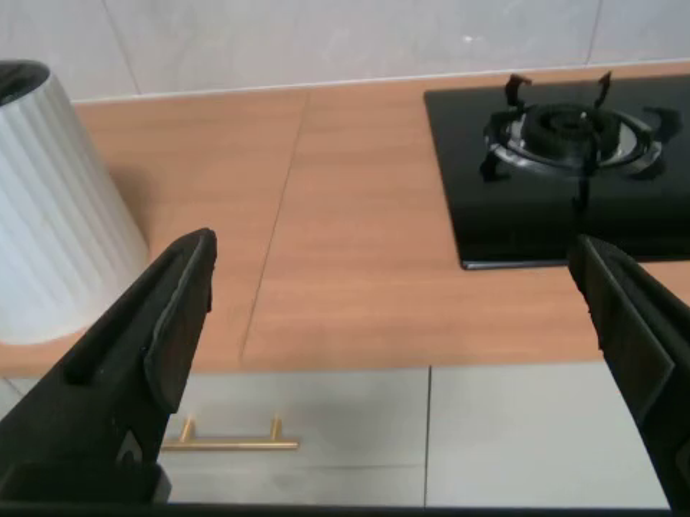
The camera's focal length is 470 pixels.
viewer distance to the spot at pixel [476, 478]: 20.9 inches
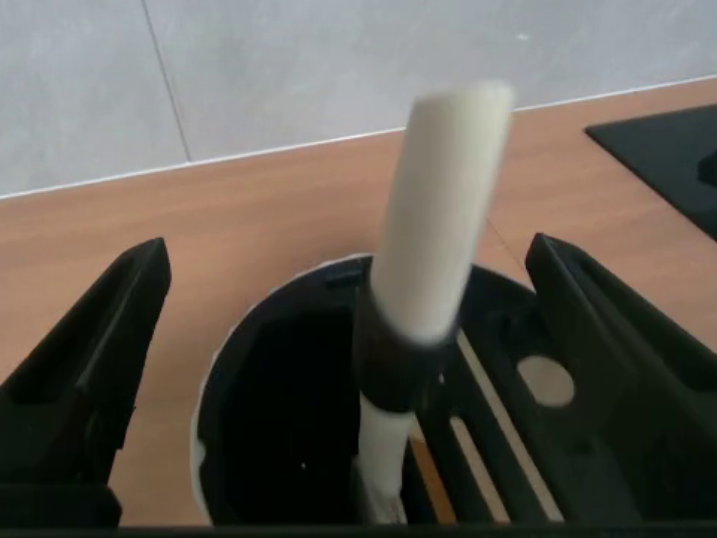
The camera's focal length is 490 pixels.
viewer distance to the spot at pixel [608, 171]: 24.6 inches
